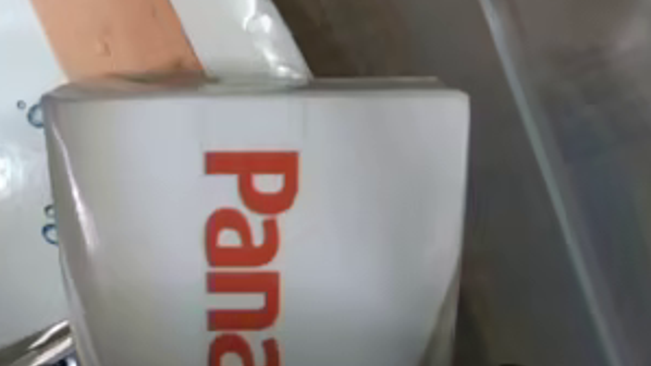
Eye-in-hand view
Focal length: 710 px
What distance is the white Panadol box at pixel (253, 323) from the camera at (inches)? 3.2
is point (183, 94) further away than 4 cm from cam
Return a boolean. True
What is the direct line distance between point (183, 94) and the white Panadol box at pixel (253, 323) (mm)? 27
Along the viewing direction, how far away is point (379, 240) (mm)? 80
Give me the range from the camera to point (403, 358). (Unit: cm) 8.4
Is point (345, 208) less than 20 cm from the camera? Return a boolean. True
